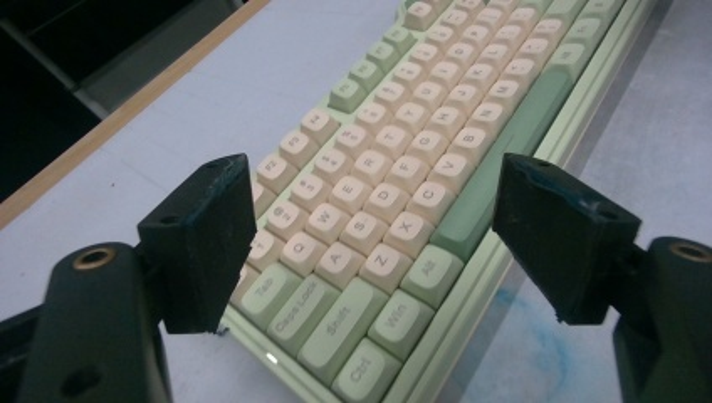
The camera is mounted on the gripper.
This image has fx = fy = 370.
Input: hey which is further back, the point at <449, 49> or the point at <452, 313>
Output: The point at <449, 49>.
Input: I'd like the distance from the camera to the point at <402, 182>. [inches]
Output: 6.9 inches.
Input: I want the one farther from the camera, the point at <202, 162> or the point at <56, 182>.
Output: The point at <56, 182>.
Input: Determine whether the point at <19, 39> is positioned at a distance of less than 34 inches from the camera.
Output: No.
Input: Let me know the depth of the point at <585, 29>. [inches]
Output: 7.9 inches.
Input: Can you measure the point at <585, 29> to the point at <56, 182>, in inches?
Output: 18.3 inches.
